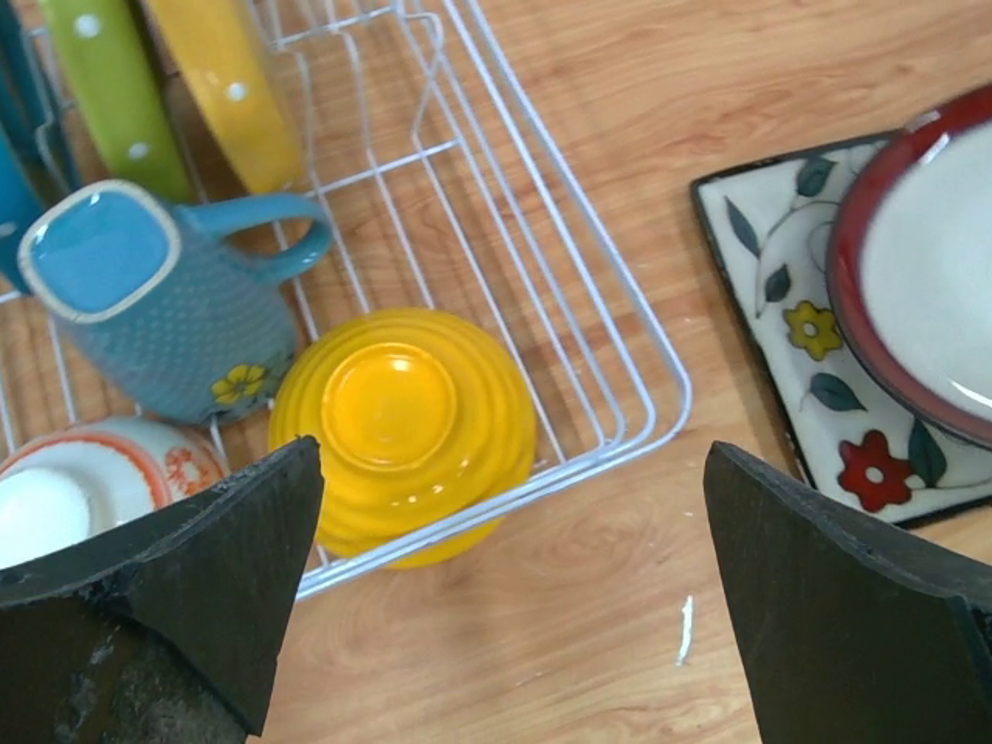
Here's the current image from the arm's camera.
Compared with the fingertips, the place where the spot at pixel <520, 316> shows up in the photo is higher.
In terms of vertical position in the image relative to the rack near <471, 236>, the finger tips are further down.
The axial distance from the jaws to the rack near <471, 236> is 0.227m.
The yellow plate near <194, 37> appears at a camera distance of 0.232m.
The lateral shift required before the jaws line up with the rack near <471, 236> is 0.027m left.
